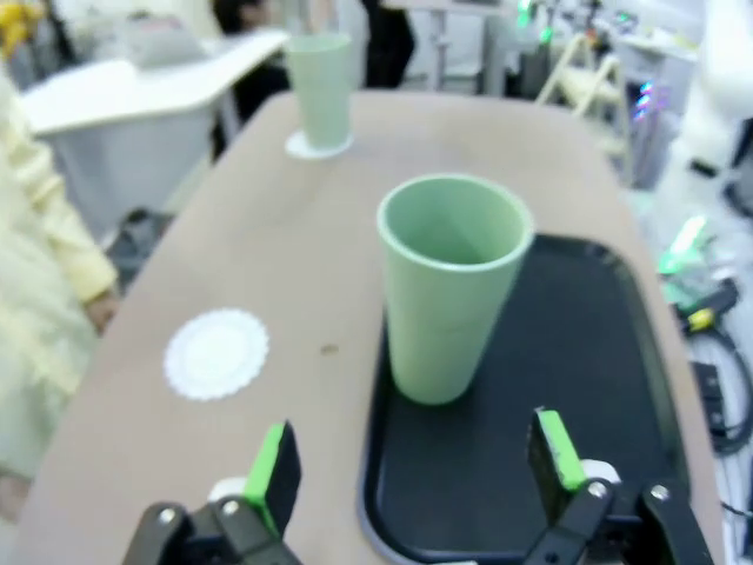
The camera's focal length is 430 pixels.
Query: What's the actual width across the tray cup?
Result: About 3.0 inches.
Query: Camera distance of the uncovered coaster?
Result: Looks like 14.6 inches.
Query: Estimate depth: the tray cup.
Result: 8.6 inches or so.
